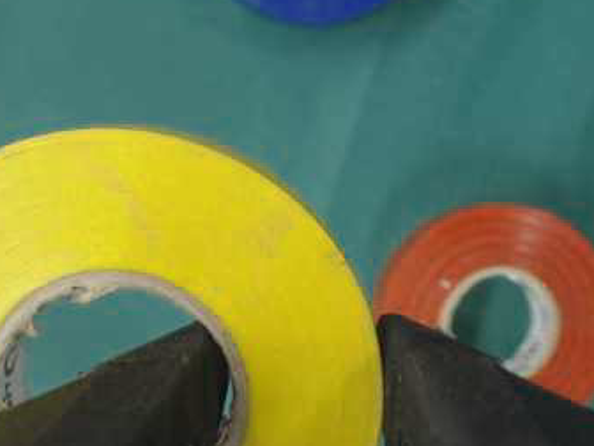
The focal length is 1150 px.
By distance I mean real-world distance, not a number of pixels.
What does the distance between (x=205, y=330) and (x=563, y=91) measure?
231 millimetres

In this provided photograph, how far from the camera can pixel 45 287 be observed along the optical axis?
13.7 centimetres

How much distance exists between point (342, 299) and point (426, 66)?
21.9cm

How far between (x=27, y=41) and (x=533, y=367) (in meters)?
0.176

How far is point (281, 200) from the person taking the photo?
13.6 centimetres

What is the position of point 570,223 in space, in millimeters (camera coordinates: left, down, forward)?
(-84, 0, 353)

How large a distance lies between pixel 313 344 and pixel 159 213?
0.95 inches

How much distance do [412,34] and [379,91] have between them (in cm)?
1.9

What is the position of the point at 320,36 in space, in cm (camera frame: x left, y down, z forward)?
(-0.7, -5.5, 34.3)

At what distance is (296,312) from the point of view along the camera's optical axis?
0.450 feet

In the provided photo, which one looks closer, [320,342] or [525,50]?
[320,342]

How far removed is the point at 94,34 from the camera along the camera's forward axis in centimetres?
33.8

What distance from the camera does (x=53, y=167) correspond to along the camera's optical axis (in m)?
0.135

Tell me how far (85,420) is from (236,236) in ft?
0.120

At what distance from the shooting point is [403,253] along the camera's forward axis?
334 mm

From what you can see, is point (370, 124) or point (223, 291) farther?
point (370, 124)

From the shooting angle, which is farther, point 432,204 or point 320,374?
point 432,204

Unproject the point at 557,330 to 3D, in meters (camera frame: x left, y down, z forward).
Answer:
(-0.077, 0.032, 0.339)

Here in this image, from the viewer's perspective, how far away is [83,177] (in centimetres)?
13.5

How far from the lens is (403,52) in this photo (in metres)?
0.345

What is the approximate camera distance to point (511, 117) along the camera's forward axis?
0.349 meters
